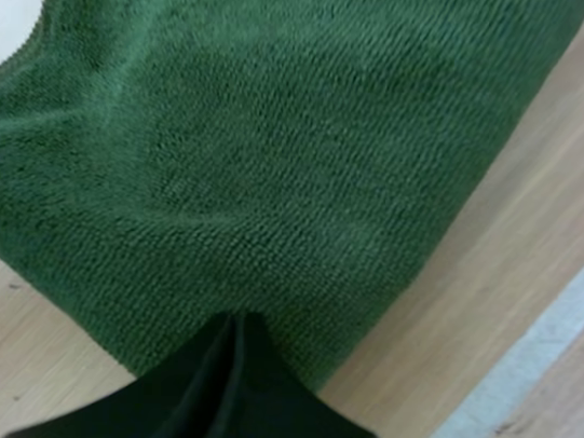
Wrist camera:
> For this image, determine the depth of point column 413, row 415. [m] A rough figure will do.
approximately 0.14 metres
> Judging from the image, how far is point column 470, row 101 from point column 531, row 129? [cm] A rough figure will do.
approximately 5 centimetres
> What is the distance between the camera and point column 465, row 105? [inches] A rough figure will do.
approximately 5 inches
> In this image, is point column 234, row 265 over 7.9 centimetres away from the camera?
yes
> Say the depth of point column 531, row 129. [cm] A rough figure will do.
approximately 15 centimetres
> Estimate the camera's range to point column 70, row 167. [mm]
approximately 131 millimetres
